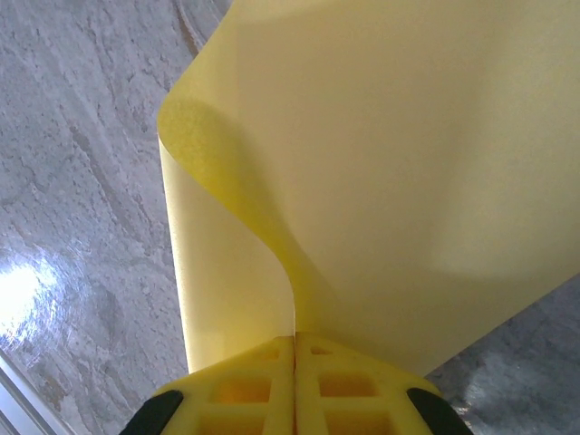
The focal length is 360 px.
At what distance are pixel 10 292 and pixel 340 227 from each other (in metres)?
0.167

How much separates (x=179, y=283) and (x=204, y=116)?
50 millimetres

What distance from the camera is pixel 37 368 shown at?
16.7 centimetres

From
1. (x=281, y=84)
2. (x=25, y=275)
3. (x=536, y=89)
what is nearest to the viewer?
(x=536, y=89)

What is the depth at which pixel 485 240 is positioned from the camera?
0.071 meters

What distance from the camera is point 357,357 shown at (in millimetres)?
76

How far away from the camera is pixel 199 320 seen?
0.105 meters

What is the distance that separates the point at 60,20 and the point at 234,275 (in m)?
0.102

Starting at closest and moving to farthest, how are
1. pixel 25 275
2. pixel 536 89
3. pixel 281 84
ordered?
pixel 536 89 → pixel 281 84 → pixel 25 275

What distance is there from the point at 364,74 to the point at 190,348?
0.093m

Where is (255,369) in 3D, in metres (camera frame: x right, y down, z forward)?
(-0.007, 0.031, 0.072)

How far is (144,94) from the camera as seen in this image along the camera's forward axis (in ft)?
0.348

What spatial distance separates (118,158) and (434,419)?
113mm

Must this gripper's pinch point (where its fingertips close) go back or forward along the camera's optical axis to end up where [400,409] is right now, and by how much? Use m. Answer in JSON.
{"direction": "back", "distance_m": 0.036}

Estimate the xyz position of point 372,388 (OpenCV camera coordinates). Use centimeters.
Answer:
(1.6, 3.3, 6.8)

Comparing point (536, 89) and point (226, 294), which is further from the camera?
point (226, 294)

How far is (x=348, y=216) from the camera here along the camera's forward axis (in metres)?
0.082

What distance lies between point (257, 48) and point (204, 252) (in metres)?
0.055

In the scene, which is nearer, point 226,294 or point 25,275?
point 226,294

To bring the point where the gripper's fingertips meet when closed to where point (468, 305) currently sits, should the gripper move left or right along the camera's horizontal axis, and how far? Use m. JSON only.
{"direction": "right", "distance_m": 0.037}

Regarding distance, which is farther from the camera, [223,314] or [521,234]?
[223,314]

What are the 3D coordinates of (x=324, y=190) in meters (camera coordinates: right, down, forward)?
(0.008, -0.006, 0.083)

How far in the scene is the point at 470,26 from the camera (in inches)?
2.57

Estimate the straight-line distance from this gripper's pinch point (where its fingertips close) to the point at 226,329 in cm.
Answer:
2.1

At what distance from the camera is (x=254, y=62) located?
8.6 centimetres

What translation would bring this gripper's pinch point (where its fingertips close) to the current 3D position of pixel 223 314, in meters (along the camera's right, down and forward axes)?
(-0.020, -0.008, 0.007)

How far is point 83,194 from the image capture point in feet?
0.418
